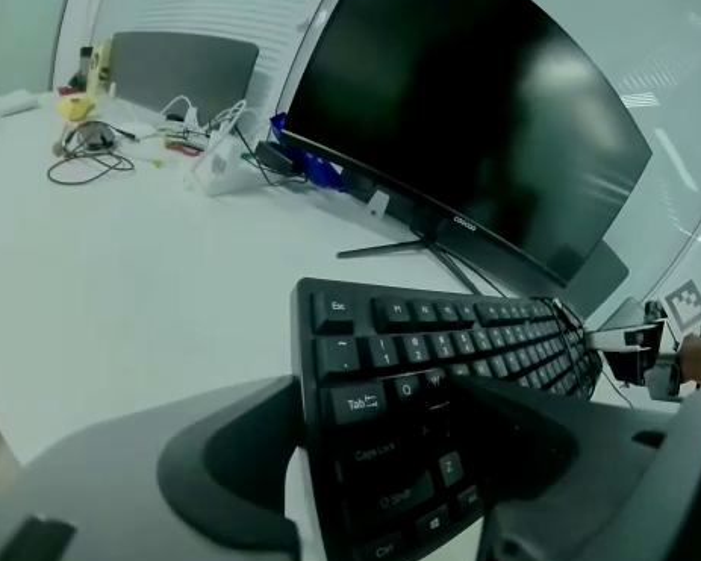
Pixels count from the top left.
The estimated depth of the spot at (468, 220) from the camera is 32.0 cm.
From where the picture was taken, the spot at (467, 229) is about 32.9 cm away.
The spot at (398, 258) sits 38.9 cm from the camera.
